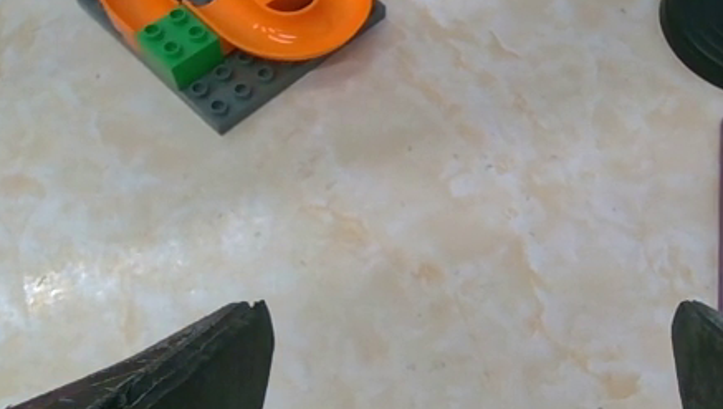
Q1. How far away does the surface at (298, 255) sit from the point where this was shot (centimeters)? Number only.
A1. 37.7

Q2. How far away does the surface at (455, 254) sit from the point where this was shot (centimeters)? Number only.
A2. 37.5

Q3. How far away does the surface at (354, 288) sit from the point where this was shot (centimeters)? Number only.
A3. 36.8

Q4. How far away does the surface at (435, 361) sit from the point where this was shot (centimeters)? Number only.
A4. 34.9

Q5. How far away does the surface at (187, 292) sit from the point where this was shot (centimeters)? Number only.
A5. 37.0

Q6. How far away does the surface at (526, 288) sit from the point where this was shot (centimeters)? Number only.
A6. 36.5

